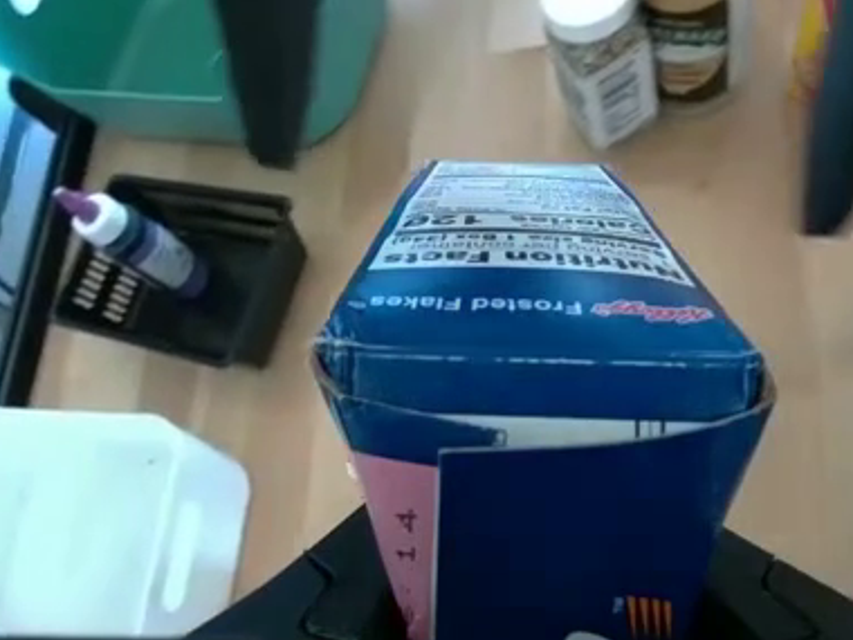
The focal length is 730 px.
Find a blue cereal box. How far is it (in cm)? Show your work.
Location: (539, 445)
Edges: (353, 464), (746, 464)
Size in pixels = 746 - 353 = 393 px
True size ≈ 3.5 cm
Depth = focal length · true size / size in pixels = 730 · 3.5 / 393 = 6.5 cm
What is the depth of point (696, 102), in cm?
41.8
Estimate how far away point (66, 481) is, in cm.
49.5
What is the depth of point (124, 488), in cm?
47.8
